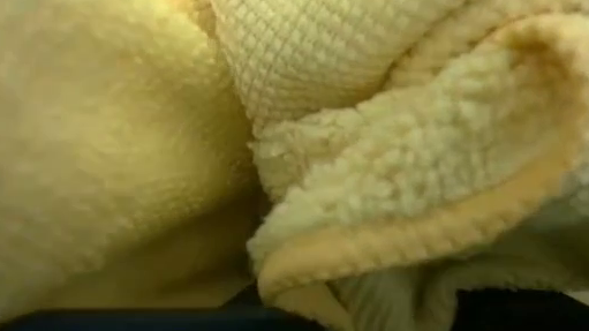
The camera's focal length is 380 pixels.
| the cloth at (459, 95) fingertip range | 6.0 cm |
